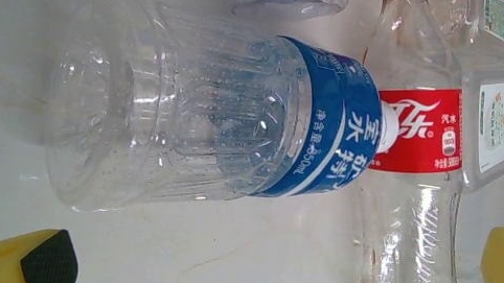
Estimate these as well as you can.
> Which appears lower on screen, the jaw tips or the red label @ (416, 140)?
The jaw tips.
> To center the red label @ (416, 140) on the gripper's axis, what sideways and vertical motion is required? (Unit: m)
Right: 0.076m and down: 0.045m.
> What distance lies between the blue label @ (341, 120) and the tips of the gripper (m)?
0.070m.
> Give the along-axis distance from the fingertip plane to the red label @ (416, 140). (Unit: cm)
12.0cm.
